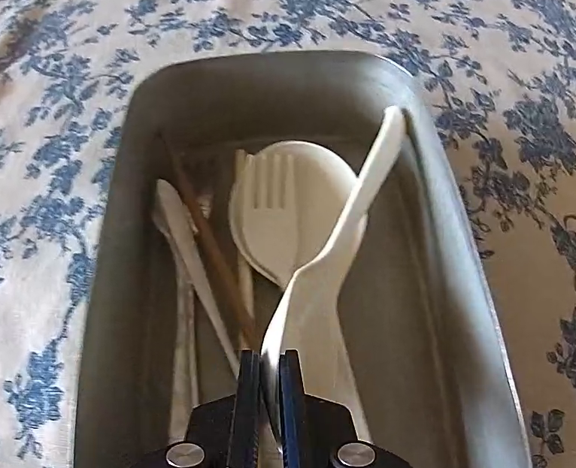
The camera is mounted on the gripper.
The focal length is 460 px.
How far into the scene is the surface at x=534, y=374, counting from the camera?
Close to 16.6 cm.
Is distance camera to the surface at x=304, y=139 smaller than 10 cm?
no
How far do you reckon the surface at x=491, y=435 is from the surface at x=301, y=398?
Roughly 7.3 cm in a straight line.
